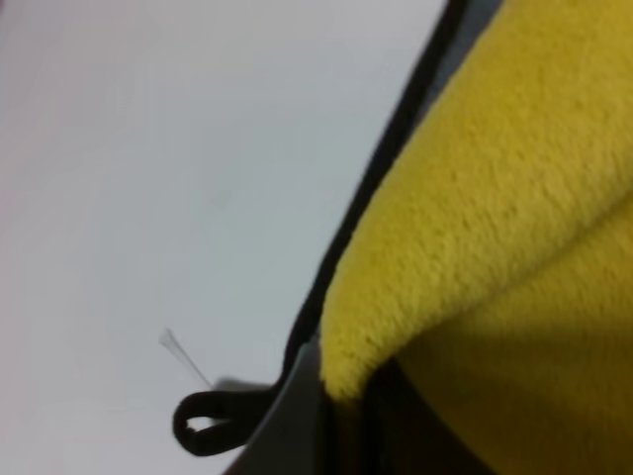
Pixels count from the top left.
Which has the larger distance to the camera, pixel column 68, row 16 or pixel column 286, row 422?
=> Farther: pixel column 68, row 16
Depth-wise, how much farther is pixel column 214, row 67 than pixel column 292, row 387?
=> My estimate is 6.3 inches.
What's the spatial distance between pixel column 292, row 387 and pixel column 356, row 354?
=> It's about 0.5 inches.
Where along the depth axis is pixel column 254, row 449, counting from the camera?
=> That's 3.3 inches.
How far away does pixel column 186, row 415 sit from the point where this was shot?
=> The camera is 8.9 inches from pixel column 186, row 415.
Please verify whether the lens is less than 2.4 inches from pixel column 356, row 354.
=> no
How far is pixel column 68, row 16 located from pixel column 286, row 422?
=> The distance is about 11.8 inches.
